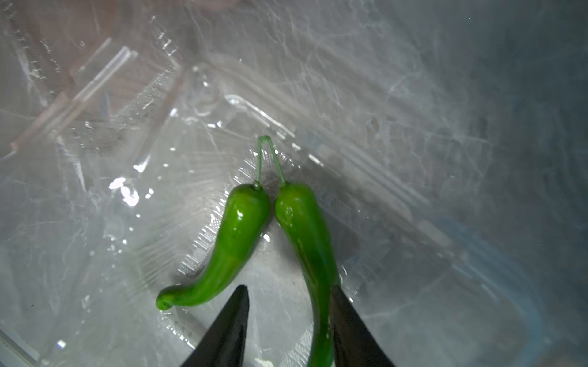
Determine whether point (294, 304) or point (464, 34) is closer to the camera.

point (464, 34)

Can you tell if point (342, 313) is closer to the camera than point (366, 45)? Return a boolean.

true

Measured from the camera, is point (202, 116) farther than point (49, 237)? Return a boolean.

false

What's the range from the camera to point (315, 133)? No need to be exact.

12 centimetres

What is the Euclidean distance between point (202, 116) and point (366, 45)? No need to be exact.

10 centimetres

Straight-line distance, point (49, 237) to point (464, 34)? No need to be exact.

30 centimetres

